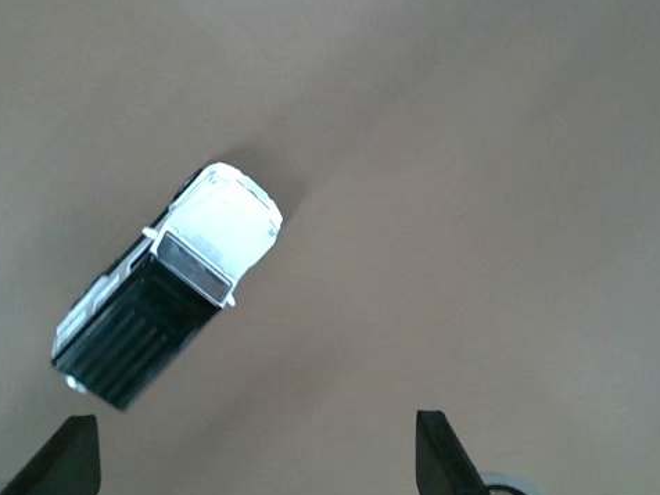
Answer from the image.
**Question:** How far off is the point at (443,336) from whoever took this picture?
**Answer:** 33.8 cm.

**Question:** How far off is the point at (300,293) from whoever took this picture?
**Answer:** 30.9 cm.

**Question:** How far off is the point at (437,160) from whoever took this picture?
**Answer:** 30.4 cm.

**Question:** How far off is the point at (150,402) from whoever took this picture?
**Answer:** 30.9 cm.

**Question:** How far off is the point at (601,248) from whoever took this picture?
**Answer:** 34.4 cm.

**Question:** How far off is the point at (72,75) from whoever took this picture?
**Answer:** 25.0 cm.

